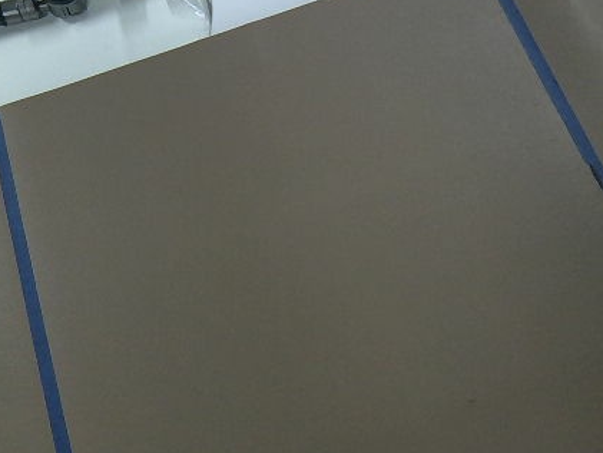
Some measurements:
Out of the spot at (x=524, y=384) and the spot at (x=219, y=155), the one further from the camera is the spot at (x=219, y=155).
Out of the spot at (x=188, y=37) and the spot at (x=519, y=314), the one further from the camera is the spot at (x=188, y=37).
The depth of the spot at (x=324, y=253) is 463 millimeters.
